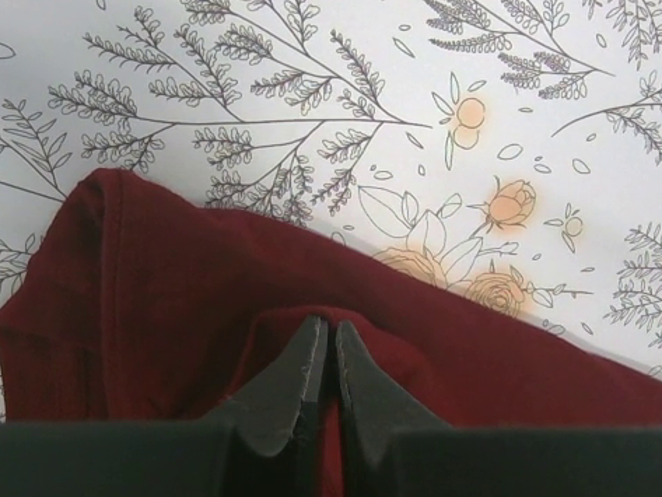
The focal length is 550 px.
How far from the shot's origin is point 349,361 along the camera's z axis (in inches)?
4.23

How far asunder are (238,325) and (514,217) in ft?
0.359

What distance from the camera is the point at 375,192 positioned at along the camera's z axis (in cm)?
19.3

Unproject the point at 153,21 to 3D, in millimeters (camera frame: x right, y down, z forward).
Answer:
(-53, -67, 164)

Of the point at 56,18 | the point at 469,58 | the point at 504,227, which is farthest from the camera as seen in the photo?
the point at 504,227

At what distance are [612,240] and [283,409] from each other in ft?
0.600

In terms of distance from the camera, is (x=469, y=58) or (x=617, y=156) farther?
(x=617, y=156)

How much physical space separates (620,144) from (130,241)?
180 millimetres

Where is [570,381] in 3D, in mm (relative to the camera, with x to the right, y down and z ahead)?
(100, 56, 226)

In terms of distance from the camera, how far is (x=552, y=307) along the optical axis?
8.71 inches

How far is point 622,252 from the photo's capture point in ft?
0.726

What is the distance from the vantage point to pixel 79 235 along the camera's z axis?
172 millimetres

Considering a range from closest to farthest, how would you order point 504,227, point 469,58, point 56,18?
point 56,18 → point 469,58 → point 504,227

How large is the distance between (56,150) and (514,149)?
15.4cm

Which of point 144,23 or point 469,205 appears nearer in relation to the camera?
point 144,23

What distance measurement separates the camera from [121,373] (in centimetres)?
18.1

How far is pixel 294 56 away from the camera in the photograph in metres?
0.175

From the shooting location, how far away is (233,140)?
0.178 meters

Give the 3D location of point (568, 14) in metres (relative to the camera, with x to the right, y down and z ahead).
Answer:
(0.082, -0.081, 0.190)

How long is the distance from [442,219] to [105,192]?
115 mm

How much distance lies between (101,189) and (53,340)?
0.174ft

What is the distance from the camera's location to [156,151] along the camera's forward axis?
6.85 inches

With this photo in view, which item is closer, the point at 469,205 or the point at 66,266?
the point at 66,266
